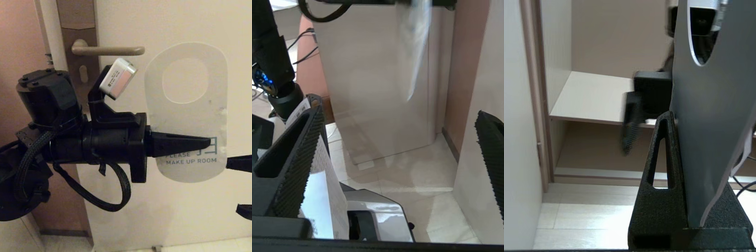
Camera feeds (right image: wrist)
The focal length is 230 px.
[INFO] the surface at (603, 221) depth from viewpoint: 105.0 cm.
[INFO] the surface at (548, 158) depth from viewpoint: 110.7 cm.
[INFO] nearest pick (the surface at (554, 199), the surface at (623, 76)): The surface at (554, 199).
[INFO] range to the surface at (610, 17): 118.6 cm.
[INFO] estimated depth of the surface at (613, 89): 128.0 cm.
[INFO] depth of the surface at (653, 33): 119.7 cm.
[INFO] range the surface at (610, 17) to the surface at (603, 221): 100.3 cm.
